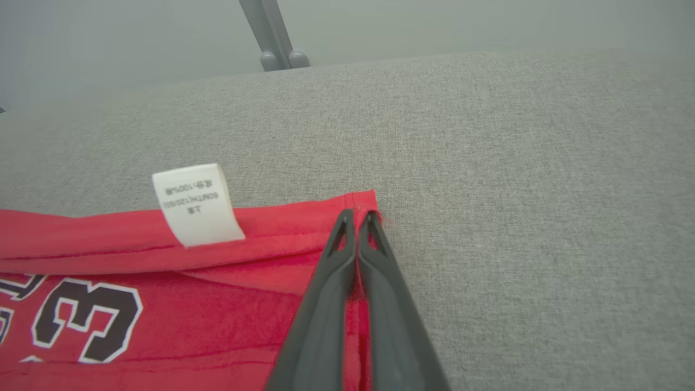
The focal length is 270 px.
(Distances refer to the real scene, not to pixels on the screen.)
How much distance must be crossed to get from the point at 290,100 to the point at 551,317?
24.7 centimetres

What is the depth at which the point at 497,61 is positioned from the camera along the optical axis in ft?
0.822

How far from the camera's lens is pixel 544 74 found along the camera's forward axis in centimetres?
23.0

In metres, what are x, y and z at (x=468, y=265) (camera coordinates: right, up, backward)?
(0.066, -0.039, -0.146)

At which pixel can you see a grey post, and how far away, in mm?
(271,32), 546 mm

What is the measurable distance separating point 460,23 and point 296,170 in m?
0.478

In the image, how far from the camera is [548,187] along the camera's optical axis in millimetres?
166

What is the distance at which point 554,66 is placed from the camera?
0.237 metres

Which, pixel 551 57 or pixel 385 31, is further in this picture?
pixel 385 31

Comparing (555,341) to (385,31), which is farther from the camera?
(385,31)

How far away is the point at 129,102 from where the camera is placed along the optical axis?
30.6 cm

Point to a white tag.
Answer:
[197, 206]

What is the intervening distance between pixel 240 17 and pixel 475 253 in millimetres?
612

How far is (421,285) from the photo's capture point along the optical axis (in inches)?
5.65

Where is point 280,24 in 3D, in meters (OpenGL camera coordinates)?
(-0.132, 0.335, -0.525)

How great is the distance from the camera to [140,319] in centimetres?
15.1

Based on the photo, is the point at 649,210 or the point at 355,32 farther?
the point at 355,32

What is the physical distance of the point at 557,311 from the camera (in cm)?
12.9

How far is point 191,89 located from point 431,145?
272 millimetres
